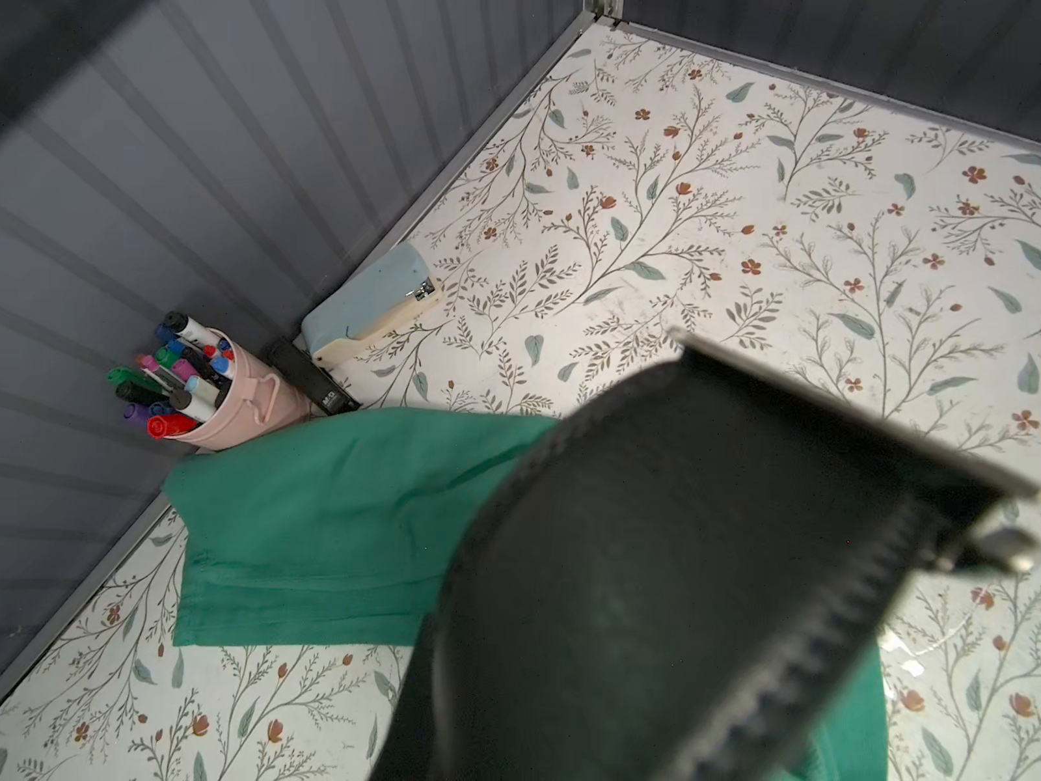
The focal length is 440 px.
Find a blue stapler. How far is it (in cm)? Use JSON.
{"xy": [389, 291], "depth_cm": 42.7}
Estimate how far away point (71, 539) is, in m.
0.447
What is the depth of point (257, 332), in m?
0.484
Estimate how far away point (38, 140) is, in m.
0.280
